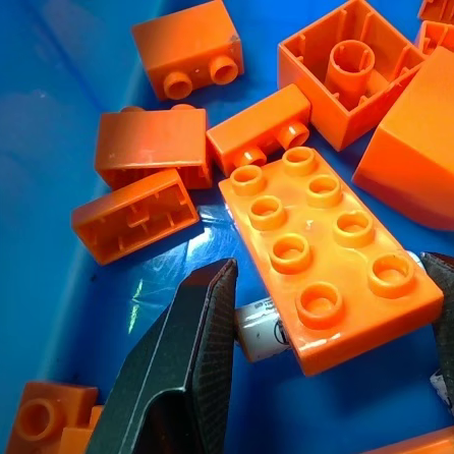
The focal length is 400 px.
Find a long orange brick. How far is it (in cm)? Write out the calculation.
Pixel: (329, 269)
Endpoints: (262, 278), (381, 223)
Size in pixels = √((381 − 262)² + (278 − 223)²) = 131 px
Real size ≈ 3.1 cm
Distance from the camera = focal length × real size ÷ size in pixels = 400 × 3.1 ÷ 131 = 9.5 cm
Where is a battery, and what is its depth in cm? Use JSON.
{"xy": [264, 330], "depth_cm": 9.5}
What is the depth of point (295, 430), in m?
0.099
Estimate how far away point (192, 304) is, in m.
0.076
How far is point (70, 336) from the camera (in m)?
0.109
